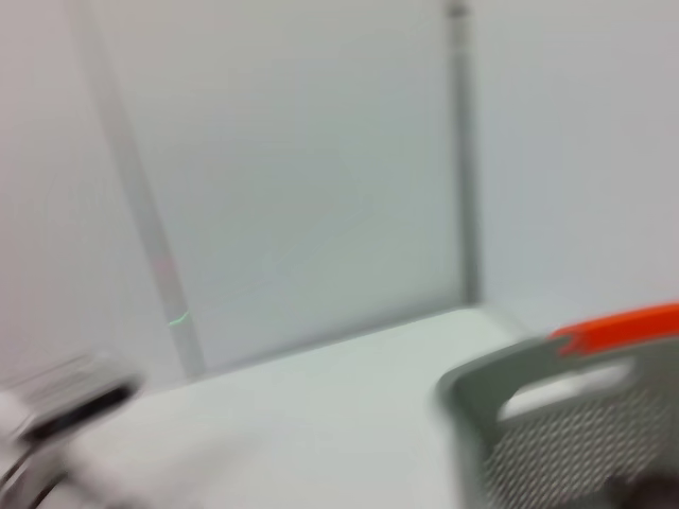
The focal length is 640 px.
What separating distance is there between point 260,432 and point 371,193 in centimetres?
30.7

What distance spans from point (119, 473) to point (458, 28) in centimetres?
59.6

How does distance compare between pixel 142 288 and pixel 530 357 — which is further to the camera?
pixel 142 288

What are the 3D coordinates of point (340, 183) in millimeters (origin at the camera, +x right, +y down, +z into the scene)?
(-7, -86, 763)

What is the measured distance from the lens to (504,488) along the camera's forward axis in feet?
1.662

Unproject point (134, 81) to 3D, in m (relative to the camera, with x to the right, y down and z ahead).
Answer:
(-0.210, -0.174, 0.643)

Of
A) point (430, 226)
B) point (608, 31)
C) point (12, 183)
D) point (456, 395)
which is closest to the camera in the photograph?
point (456, 395)

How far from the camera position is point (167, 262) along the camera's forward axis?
2.410ft

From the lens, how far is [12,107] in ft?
2.027

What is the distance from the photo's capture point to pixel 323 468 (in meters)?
0.633

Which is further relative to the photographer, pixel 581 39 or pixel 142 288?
pixel 142 288

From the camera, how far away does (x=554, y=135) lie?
0.639 meters

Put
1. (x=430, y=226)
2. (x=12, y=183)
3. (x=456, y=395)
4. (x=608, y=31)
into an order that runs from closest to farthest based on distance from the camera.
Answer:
(x=456, y=395), (x=608, y=31), (x=12, y=183), (x=430, y=226)

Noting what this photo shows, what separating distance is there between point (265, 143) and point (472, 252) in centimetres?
31.3

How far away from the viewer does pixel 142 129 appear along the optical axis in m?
0.665

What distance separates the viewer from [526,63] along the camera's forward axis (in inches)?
25.54

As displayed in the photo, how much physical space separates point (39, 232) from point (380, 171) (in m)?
0.382

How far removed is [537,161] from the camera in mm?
674

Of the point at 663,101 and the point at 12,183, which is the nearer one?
the point at 663,101

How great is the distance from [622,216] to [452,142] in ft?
0.849

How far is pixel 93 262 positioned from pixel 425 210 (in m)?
0.400

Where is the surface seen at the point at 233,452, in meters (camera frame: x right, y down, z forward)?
(-0.116, 0.203, 0.668)

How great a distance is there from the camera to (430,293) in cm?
87.9
